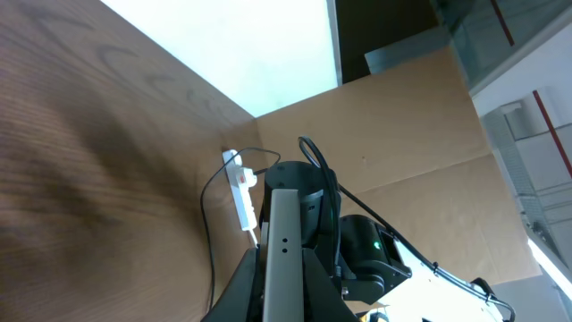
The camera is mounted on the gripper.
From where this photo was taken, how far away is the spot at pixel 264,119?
Around 47.0 in.
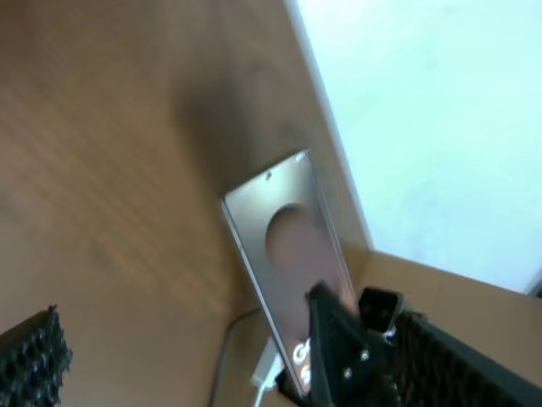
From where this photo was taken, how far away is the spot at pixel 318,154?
Around 23.8 in.
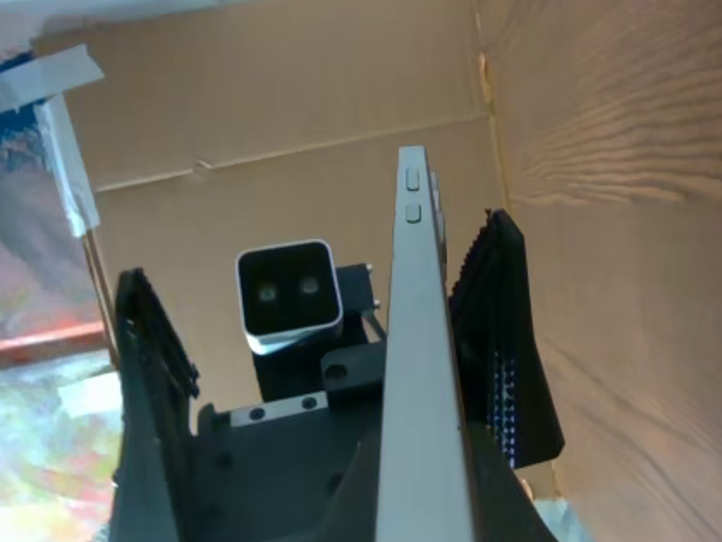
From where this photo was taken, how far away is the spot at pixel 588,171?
Around 19.4 in.
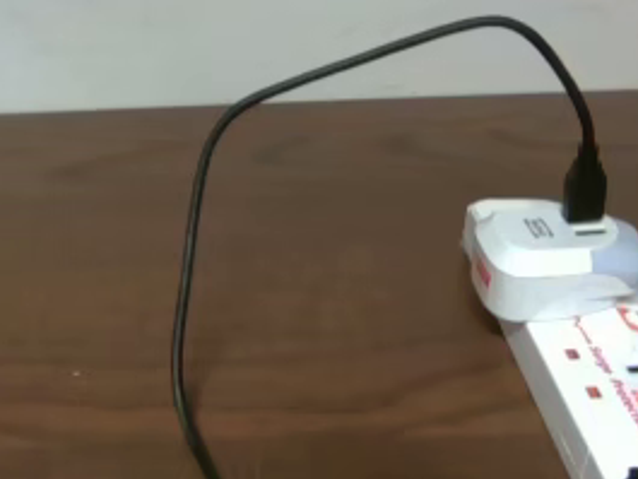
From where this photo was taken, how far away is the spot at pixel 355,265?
Around 16.8 in.
